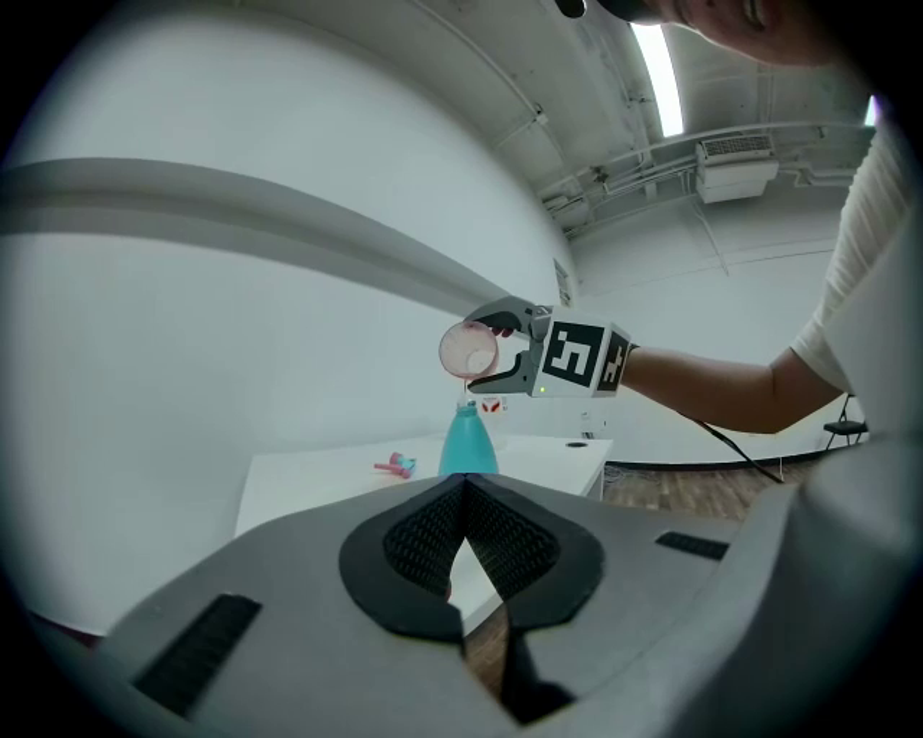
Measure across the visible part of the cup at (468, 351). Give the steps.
Actual span ≈ 7.7 cm
Edge pixels: (439, 351), (498, 351)
Span in the image = 498 − 439 = 59 px
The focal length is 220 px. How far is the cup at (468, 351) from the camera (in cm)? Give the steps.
Distance from the camera = focal length × actual span ÷ span in the image = 220 × 7.7 ÷ 59 = 28.7 cm
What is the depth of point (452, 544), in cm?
8.8
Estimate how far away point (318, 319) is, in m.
0.605
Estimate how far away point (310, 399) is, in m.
0.573
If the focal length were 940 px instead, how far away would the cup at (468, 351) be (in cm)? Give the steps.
Distance from the camera = focal length × actual span ÷ span in the image = 940 × 7.7 ÷ 59 = 122.7 cm
